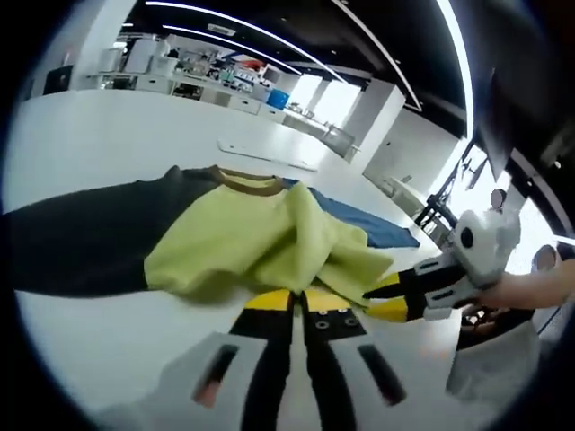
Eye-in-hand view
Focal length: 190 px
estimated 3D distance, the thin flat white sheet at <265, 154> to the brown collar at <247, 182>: 18.8 centimetres
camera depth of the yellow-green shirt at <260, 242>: 16.4 centimetres
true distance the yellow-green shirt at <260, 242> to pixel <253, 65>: 737.7 centimetres
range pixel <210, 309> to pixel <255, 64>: 746.0 centimetres
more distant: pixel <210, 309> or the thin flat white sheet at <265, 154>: the thin flat white sheet at <265, 154>
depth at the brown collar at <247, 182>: 29.8 centimetres
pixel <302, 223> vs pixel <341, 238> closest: pixel <302, 223>
